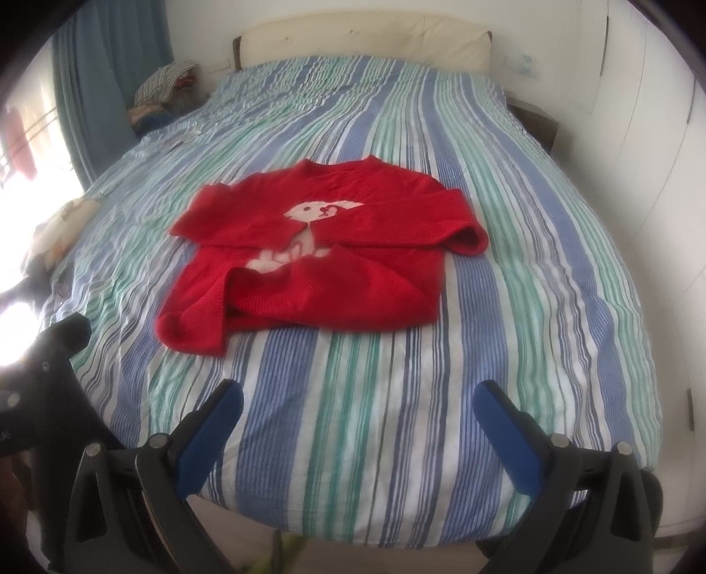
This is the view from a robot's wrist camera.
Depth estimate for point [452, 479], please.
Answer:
Its depth is about 0.196 m.
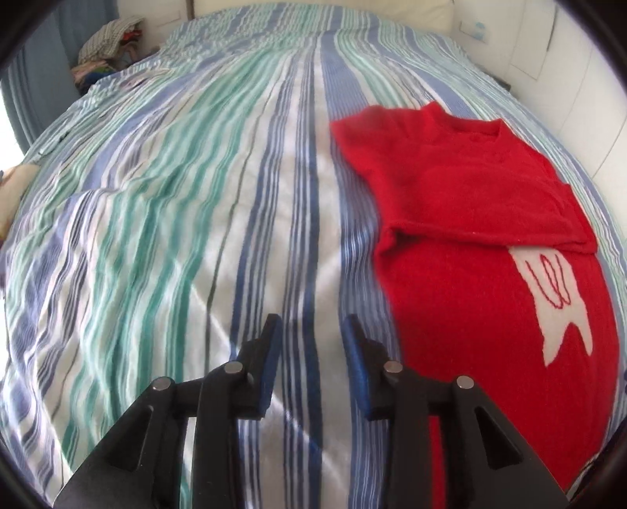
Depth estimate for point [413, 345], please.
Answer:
Its depth is about 0.114 m.
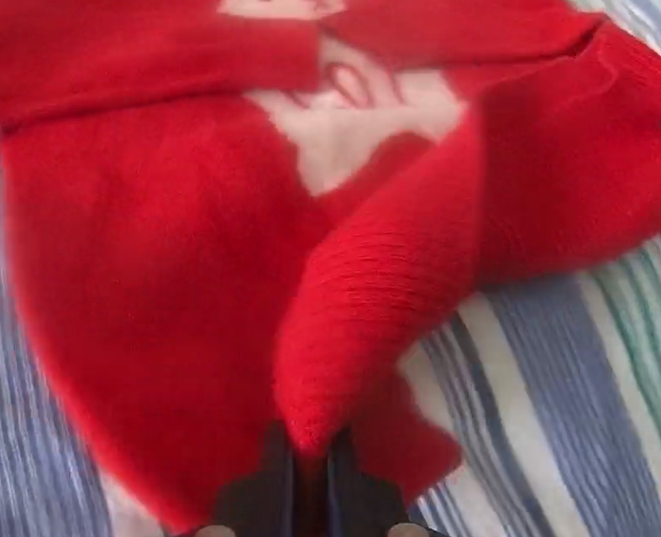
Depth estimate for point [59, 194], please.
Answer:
Its depth is about 0.186 m.
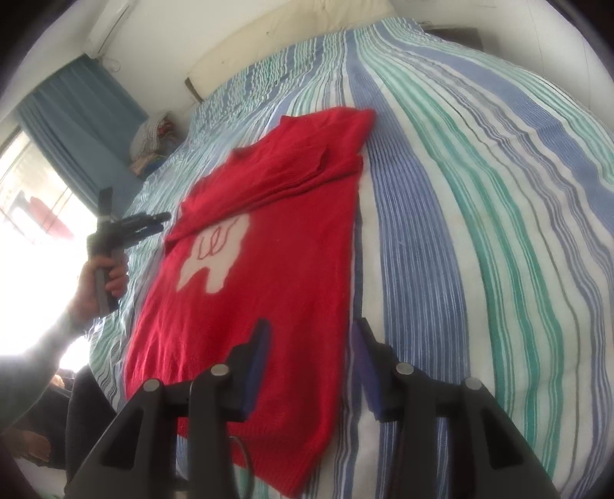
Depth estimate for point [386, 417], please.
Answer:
Its depth is about 0.063 m.
